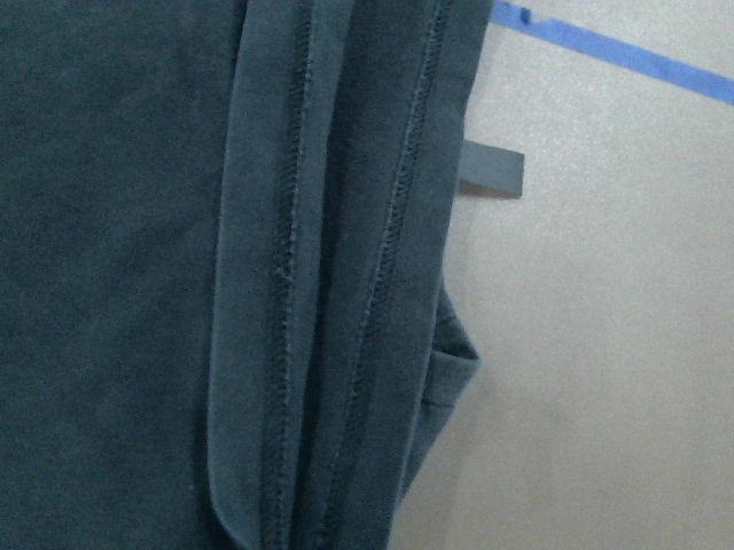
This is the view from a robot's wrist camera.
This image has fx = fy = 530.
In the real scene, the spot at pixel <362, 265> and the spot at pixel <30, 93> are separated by 0.123 metres, point to point.
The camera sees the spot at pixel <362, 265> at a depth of 0.166 metres.
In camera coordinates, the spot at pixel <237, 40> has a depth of 0.175 metres.
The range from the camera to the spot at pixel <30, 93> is 0.173 metres.
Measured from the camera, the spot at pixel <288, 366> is 0.159 metres away.
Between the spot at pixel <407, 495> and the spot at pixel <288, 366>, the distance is 0.056 metres.
